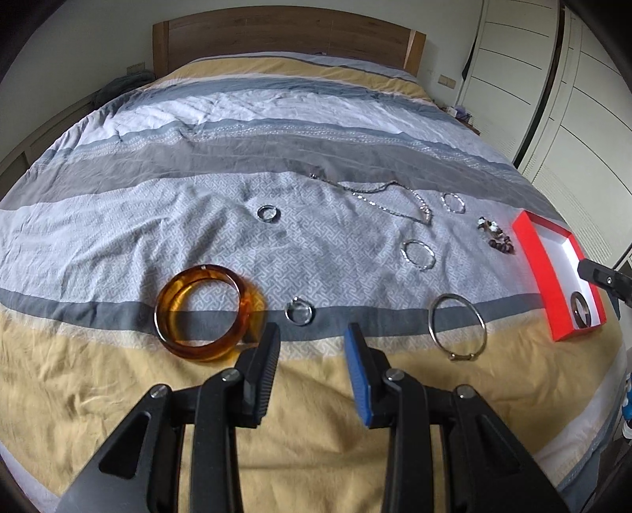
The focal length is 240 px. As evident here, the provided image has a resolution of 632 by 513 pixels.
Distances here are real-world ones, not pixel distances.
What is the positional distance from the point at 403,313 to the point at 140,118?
29.78 inches

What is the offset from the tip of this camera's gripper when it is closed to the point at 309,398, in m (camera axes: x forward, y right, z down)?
(0.001, -0.002, 0.046)

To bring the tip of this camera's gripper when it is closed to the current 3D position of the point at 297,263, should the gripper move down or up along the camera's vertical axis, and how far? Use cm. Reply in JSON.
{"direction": "up", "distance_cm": 3.7}

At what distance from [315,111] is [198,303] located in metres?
0.548

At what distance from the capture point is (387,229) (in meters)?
0.247

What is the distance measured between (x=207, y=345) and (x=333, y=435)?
3.82 inches

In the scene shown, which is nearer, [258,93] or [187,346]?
[187,346]

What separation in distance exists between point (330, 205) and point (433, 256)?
123 millimetres

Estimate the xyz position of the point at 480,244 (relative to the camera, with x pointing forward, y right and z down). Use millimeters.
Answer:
(255, 214, -27)

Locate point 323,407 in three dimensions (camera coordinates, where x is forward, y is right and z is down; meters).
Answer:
(0.129, 0.006, 0.086)

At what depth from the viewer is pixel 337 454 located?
0.356 feet

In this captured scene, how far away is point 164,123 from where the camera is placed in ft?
1.316

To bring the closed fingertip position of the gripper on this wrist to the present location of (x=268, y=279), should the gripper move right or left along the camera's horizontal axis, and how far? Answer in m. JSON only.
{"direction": "left", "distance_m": 0.034}

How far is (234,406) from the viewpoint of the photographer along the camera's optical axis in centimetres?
6.7

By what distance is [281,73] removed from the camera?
0.874 meters

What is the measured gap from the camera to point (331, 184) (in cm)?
28.4

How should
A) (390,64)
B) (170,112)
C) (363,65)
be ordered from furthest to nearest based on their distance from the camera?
(390,64), (363,65), (170,112)

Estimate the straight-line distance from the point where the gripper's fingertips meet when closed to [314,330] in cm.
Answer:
3.6

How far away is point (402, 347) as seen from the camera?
16.7cm

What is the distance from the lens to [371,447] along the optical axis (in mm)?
113

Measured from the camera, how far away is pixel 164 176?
26.2cm

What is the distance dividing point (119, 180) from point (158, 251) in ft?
0.656

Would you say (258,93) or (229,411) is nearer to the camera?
(229,411)

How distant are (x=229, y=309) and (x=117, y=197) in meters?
0.238

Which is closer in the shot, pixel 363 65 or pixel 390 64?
pixel 363 65

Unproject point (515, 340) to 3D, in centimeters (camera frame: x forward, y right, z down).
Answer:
(17.6, 20.8, 7.7)

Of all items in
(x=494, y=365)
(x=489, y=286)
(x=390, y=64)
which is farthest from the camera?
(x=390, y=64)
